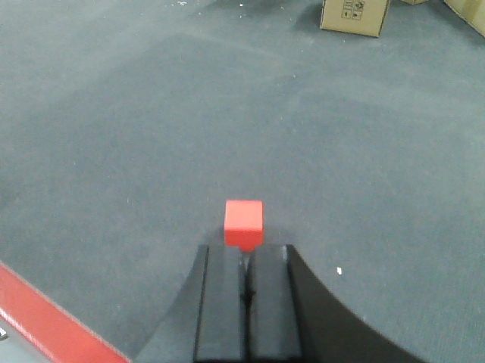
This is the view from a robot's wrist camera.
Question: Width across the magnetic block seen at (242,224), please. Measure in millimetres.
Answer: around 36 mm

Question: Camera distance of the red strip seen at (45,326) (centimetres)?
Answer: around 30.9 cm

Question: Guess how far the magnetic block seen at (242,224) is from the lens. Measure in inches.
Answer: around 13.7 in

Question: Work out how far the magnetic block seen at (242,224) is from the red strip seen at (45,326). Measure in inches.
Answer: around 7.2 in

